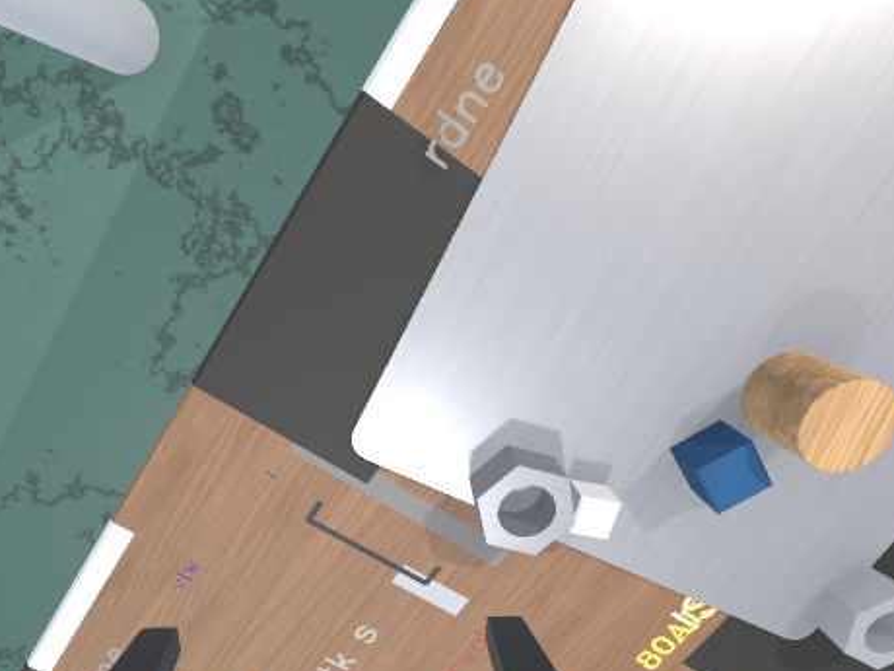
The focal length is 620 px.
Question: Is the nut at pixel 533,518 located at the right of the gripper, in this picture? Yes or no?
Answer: yes

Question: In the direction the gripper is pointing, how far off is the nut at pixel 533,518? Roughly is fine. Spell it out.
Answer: one hundred twenty millimetres

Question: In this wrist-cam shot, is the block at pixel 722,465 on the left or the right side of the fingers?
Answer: right

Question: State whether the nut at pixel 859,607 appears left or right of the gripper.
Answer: right

